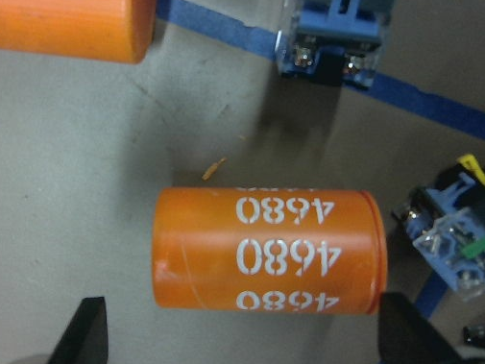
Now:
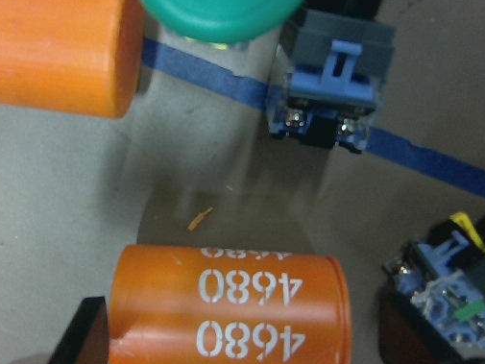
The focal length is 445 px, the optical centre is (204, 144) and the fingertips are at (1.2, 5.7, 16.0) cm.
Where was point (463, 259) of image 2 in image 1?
[470, 198]
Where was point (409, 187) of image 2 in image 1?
[417, 133]
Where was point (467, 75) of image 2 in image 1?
[472, 20]
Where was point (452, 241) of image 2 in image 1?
[459, 182]
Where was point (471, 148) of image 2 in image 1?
[476, 93]
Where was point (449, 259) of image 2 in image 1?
[457, 199]
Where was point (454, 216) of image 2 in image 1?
[461, 158]
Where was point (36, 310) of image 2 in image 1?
[59, 261]
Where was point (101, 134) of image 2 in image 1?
[118, 87]
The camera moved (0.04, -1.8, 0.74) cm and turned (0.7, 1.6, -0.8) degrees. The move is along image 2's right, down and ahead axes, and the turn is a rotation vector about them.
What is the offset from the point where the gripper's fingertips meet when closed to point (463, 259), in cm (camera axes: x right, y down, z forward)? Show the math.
Same point in image 1: (470, 198)
Lens distortion: small
Without the rotation = (470, 198) rotated by (-0.7, -1.6, 0.8) degrees = (453, 206)
Parallax in y = 206 - 259 = -53 px
Pixels from centre = 206 - 144 = 62 px
Depth = (focal length * move down - pixels from centre * move ahead) / parallax = (445 * (-1.8) - 62 * 0.74) / (-53) = (-801 - 45.88) / (-53) = -846.88 / (-53) = 16.0 cm
Right of the camera = (x - centre x) * depth / focal length = (463 - 204) * 16.0 / 445 = 9.3 cm
Down from the camera = (y - centre y) * depth / focal length = (259 - 144) * 16.0 / 445 = 4.1 cm
From the fingertips = (right, down, depth) - fingertips = (9.3, 4.1, 16.0) - (1.2, 5.7, 16.0) = (8.1, -1.6, 0.0) cm
Would closing now pinch that exact spot? no
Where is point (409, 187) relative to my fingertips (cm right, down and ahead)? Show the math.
Same point in image 1: (417, 133)
Lens distortion: small
Without the rotation = (417, 133) rotated by (-0.7, -1.6, 0.8) degrees = (402, 141)
Parallax in y = 141 - 187 = -46 px
Pixels from centre = 141 - 144 = -3 px
Depth = (focal length * move down - pixels from centre * move ahead) / parallax = (445 * (-1.8) - (-3) * 0.74) / (-46) = (-801 - (-2.22)) / (-46) = -798.78 / (-46) = 17.4 cm
Right of the camera = (x - centre x) * depth / focal length = (409 - 204) * 17.4 / 445 = 8.0 cm
Down from the camera = (y - centre y) * depth / focal length = (187 - 144) * 17.4 / 445 = 1.7 cm
From the fingertips = (right, down, depth) - fingertips = (8.0, 1.7, 17.4) - (1.2, 5.7, 16.0) = (6.8, -4.0, 1.4) cm
Would closing now pinch that exact spot? no
